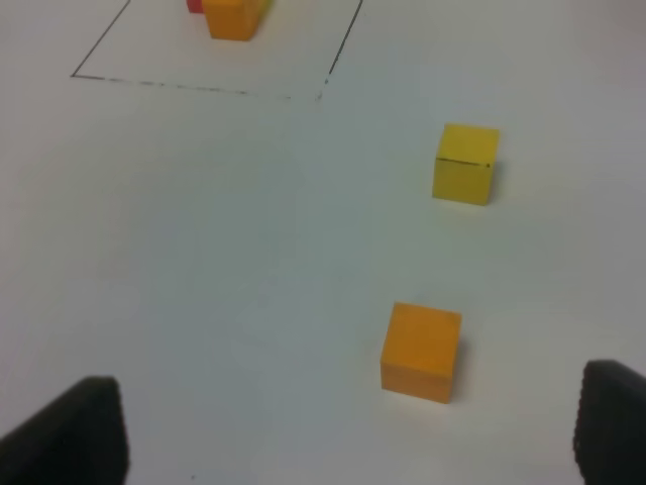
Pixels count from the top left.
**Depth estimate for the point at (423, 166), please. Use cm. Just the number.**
49

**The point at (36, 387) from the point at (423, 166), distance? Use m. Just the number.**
0.32

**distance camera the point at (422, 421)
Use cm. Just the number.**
36

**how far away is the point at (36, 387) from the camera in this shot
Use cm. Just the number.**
39

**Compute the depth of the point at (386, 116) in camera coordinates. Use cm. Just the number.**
53

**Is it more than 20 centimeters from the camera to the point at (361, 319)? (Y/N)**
Y

